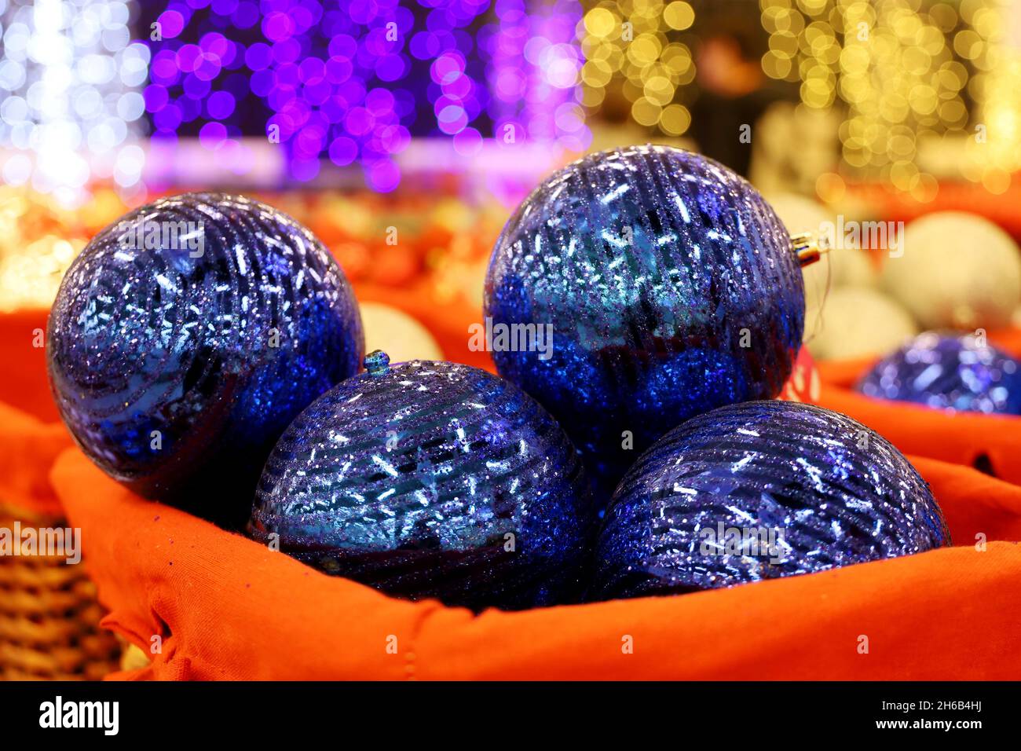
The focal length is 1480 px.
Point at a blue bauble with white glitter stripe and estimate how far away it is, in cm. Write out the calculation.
Position in the image: (644, 296)
Opposite edges: (500, 370), (782, 226)
Span in the image = √((782 - 500)² + (370 - 226)²) = 317 px
Real span ≈ 15.1 cm
Depth = focal length × real span / span in the image = 1480 × 15.1 / 317 = 70.5 cm
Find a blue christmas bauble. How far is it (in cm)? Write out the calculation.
Position in the image: (761, 503)
Opposite edges: (601, 530), (920, 478)
Span in the image = √((920 - 601)² + (530 - 478)²) = 323 px
Real span ≈ 13.7 cm
Depth = focal length × real span / span in the image = 1480 × 13.7 / 323 = 62.8 cm
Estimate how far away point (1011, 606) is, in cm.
61.0
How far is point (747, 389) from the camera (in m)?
0.727
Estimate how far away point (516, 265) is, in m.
0.722
